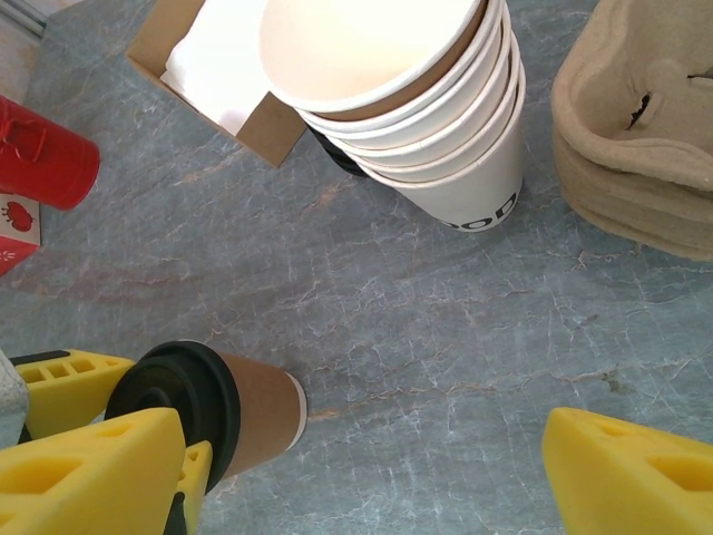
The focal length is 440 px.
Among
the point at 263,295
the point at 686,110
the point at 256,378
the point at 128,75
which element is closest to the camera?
the point at 686,110

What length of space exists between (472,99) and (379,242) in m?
0.178

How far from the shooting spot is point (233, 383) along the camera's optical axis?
240 millimetres

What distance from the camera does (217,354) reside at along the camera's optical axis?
0.249m

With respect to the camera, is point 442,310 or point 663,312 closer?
point 663,312

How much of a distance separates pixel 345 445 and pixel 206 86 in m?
0.347

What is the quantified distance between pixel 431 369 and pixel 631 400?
11.3cm

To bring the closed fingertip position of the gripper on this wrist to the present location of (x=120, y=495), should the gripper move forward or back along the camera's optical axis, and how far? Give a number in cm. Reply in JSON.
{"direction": "back", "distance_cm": 2.2}

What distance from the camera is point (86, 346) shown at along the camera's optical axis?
0.441m

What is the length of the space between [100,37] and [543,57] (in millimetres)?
577

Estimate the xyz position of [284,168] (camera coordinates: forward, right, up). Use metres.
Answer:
(0.382, -0.067, 0.083)

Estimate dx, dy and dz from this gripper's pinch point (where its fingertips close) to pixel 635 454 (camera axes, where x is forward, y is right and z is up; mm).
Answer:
(-24, 44, 4)

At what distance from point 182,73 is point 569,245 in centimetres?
40.2

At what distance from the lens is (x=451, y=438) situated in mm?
270

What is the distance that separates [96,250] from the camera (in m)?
0.472

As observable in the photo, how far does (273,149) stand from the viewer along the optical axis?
0.369m

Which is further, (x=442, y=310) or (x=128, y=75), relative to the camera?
(x=128, y=75)

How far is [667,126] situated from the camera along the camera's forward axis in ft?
0.665

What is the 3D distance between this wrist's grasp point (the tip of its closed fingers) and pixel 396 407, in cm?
20.7

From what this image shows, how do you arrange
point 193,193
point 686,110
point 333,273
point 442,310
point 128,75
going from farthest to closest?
point 128,75
point 193,193
point 333,273
point 442,310
point 686,110

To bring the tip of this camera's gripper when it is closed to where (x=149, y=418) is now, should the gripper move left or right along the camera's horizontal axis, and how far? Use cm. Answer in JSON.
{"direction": "left", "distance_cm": 4.1}

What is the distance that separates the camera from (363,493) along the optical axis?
28.5 centimetres

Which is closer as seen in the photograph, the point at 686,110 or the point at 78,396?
the point at 686,110

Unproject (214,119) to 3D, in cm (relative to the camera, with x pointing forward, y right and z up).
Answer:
(39.9, -13.5, 13.2)

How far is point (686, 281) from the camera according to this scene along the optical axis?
237 millimetres

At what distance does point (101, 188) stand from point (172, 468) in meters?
0.497

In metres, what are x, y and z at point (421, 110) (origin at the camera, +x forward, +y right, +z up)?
(0.145, 0.020, 0.051)
